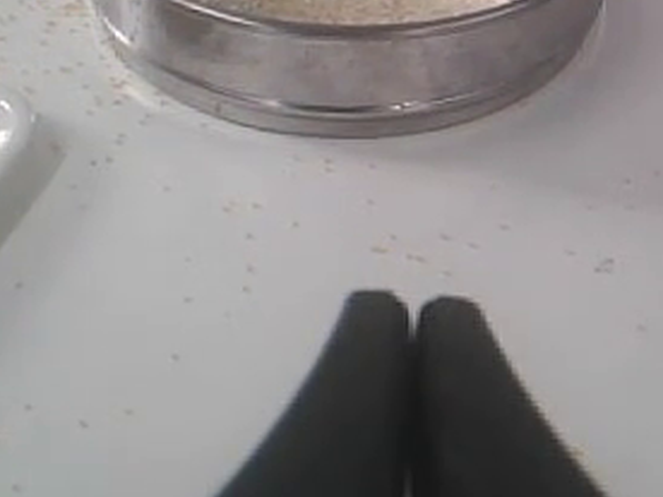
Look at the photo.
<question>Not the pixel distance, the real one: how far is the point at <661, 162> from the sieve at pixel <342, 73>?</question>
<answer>~10.9 cm</answer>
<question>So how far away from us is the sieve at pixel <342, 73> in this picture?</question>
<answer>~37.1 cm</answer>
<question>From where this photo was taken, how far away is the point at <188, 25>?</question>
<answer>~37.8 cm</answer>
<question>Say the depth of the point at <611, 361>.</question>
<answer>~32.4 cm</answer>
